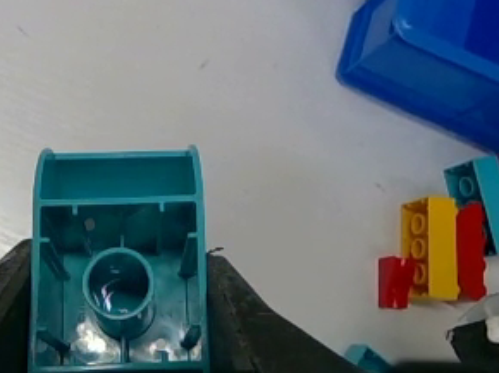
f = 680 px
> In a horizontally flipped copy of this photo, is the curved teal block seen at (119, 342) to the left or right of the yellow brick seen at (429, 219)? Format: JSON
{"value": "right"}
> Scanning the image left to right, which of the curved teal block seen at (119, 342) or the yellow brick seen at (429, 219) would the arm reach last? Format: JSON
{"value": "the yellow brick"}
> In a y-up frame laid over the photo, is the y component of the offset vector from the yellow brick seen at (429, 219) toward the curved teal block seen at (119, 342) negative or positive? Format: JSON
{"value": "negative"}
